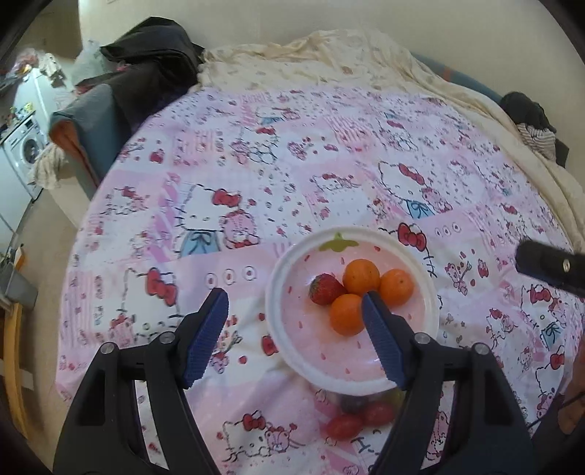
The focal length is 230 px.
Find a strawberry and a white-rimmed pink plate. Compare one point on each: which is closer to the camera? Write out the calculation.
Strawberry: at (325, 287), depth ≈ 22.6 cm
White-rimmed pink plate: at (338, 363), depth ≈ 19.8 cm
Compare the depths: 19.8 < 22.6
Answer: white-rimmed pink plate
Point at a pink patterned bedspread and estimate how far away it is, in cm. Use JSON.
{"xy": [222, 180], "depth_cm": 33.2}
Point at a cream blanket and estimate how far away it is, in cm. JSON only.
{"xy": [338, 56], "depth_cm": 93.1}
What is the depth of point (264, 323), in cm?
21.8
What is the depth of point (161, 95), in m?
0.65
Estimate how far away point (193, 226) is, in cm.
26.6
